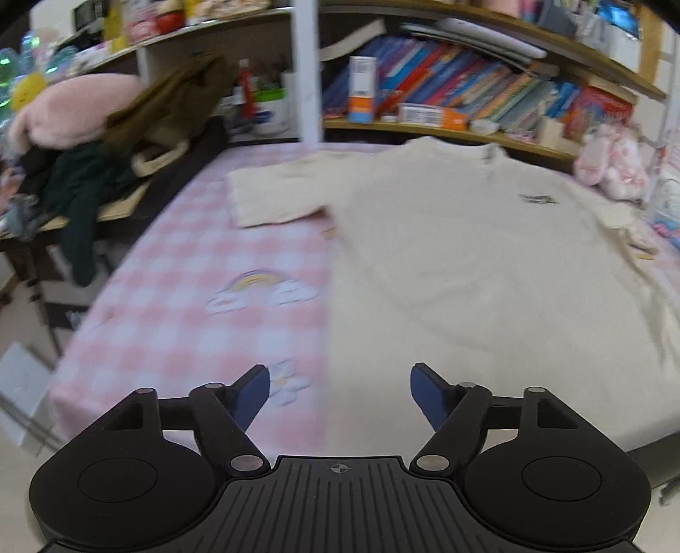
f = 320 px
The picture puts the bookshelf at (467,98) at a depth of 56.7 cm.
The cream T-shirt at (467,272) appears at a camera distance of 29.5 cm.
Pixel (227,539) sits 3.7 cm from the camera.
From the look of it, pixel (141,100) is 36.6 cm from the camera.
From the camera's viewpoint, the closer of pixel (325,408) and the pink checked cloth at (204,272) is pixel (325,408).
